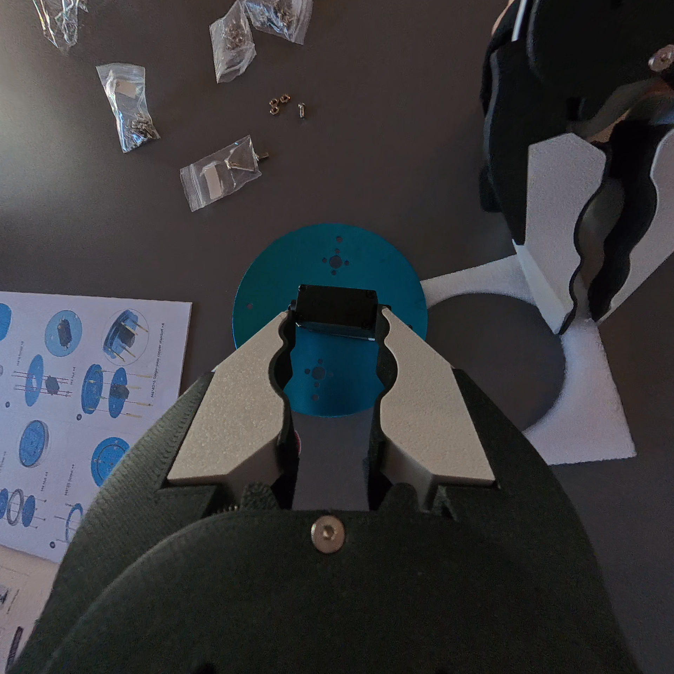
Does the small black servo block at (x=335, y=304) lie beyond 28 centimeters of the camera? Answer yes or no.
no
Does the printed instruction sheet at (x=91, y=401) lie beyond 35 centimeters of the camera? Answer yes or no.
no
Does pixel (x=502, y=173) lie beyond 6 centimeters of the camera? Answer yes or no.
yes
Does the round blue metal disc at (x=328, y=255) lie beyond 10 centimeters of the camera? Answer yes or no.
yes
